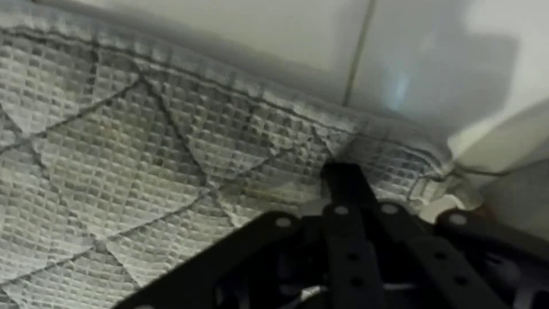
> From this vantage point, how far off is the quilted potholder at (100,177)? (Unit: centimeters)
About 15.4 cm
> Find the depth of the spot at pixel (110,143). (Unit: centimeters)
About 14.9 cm
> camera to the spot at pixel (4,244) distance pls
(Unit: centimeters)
About 16.1 cm
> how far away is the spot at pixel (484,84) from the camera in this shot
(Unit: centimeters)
About 16.6 cm
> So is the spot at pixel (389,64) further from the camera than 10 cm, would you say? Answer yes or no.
Yes
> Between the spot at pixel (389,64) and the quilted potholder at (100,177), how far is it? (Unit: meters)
About 0.116 m
